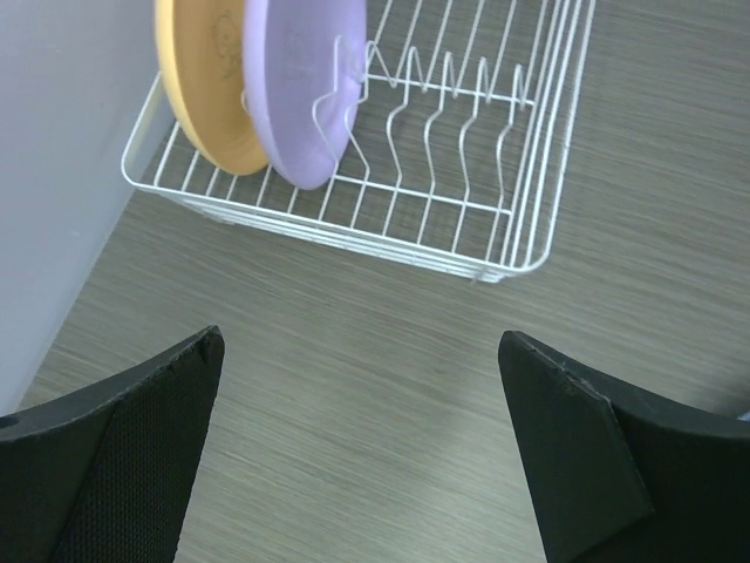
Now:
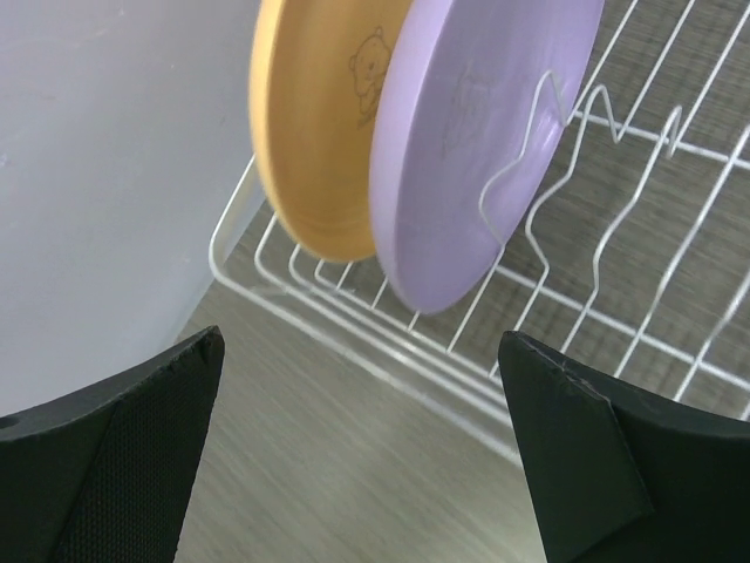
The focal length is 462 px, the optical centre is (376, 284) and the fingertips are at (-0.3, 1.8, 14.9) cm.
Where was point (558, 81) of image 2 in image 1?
[348, 41]
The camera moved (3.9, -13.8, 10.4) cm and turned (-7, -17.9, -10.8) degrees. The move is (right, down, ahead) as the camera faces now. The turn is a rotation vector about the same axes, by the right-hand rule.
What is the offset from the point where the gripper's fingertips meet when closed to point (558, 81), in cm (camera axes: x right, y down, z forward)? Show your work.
In image 1: (348, 41)
Lens distortion: small
Corrected for the turn = (348, 41) rotated by (7, 17.9, 10.8) degrees = (557, -37)
Disparity in y = -37 − 81 = -118 px
Pixels from centre = -37 − 284 = -321 px
Depth = (focal length × move down − pixels from centre × move ahead) / disparity = (462 × (-13.8) − (-321) × 10.4) / (-118) = (-6375.6 − (-3338.4)) / (-118) = -3037.2 / (-118) = 25.7 cm
Right of the camera = (x − centre x) × depth / focal length = (558 − 376) × 25.7 / 462 = 10.1 cm
Down from the camera = (y − centre y) × depth / focal length = (81 − 284) × 25.7 / 462 = -11.3 cm
Offset = (right, down, depth) − fingertips = (10.1, -11.3, 25.7) − (-0.3, 1.8, 14.9) = (10.4, -13.1, 10.8) cm
If I closed now, would that point be between the fingertips? no
